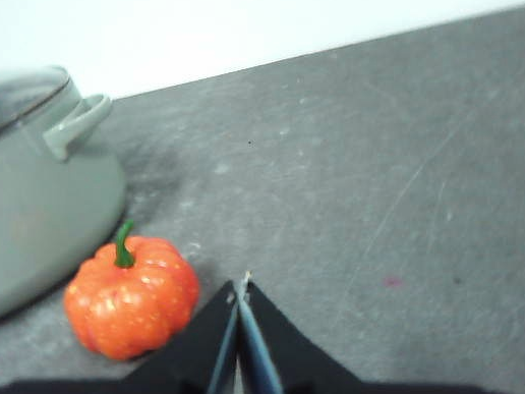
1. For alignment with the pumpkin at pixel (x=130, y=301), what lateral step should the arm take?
Left by 0.064 m
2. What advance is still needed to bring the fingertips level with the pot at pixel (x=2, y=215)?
0.184 m
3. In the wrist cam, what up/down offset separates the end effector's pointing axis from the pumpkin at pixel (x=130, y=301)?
Down by 0.081 m
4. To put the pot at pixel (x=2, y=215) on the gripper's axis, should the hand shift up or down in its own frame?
Down
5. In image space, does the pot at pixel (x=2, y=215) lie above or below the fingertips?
Above
